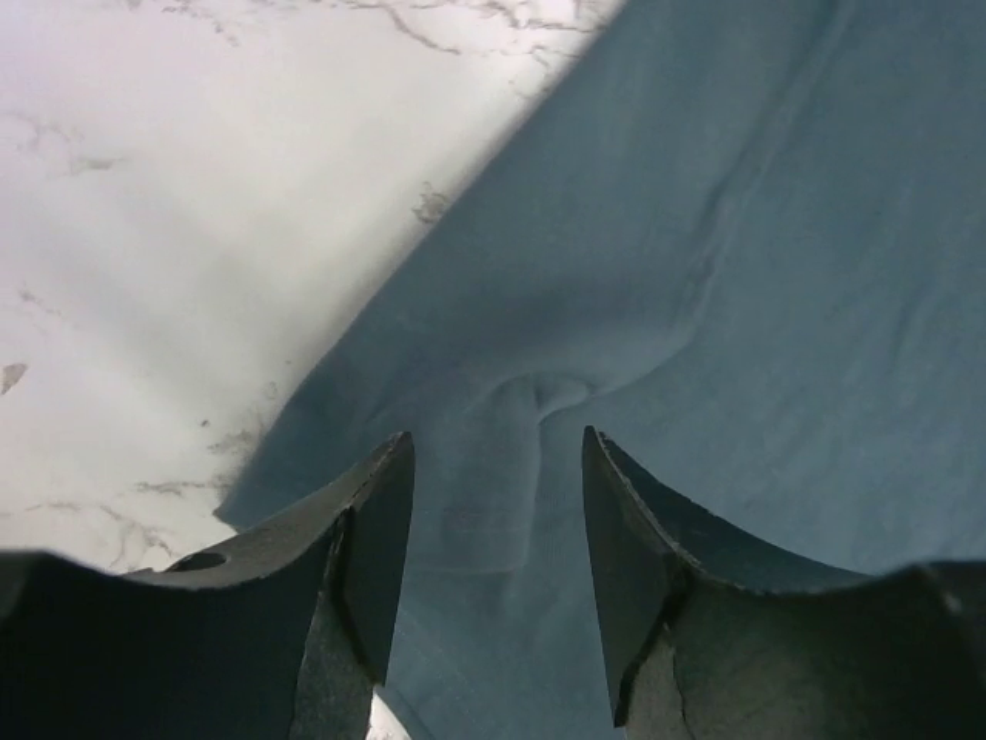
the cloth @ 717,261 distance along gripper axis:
9.8 cm
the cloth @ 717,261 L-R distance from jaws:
8.4 cm right
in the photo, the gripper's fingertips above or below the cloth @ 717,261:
below
